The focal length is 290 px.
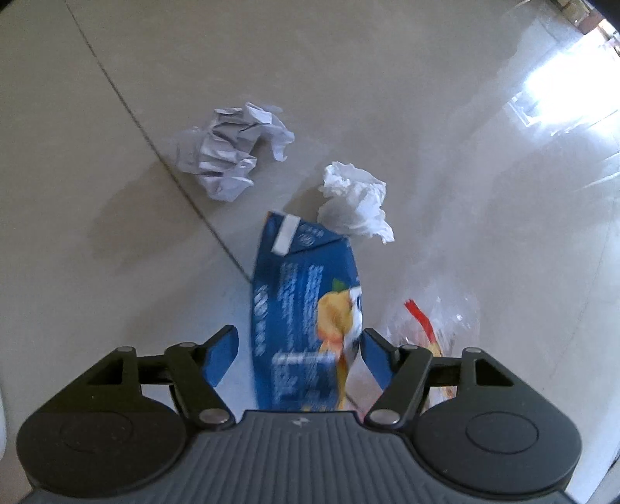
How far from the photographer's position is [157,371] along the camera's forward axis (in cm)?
7.8

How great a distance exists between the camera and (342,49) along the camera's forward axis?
193 mm

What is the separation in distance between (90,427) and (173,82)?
0.22 meters

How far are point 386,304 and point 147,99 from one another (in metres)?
0.23

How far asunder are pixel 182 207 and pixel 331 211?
90 millimetres

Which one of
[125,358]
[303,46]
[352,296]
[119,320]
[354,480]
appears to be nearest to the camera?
[354,480]

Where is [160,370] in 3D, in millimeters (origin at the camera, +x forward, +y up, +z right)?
(79, -33, -45)

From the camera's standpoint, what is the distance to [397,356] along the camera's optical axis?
0.305ft

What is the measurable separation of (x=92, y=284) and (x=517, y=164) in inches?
14.65

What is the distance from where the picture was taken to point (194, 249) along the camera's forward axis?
158 mm

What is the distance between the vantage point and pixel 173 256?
155mm

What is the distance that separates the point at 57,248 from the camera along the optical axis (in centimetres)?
14.3

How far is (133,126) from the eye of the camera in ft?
0.52

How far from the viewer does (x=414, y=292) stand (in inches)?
7.08

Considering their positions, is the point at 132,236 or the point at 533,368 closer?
the point at 132,236

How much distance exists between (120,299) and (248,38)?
224 mm

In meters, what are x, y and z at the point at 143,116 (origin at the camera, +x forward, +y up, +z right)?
(0.161, 0.106, -0.114)

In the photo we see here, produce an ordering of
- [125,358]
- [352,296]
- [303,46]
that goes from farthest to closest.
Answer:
1. [303,46]
2. [352,296]
3. [125,358]

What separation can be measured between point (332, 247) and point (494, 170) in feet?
0.65

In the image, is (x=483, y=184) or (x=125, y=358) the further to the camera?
(x=483, y=184)

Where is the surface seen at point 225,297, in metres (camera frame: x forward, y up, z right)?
(0.158, -0.018, -0.044)

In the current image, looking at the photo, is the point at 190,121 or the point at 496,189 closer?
the point at 190,121

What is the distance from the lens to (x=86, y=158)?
0.15 meters
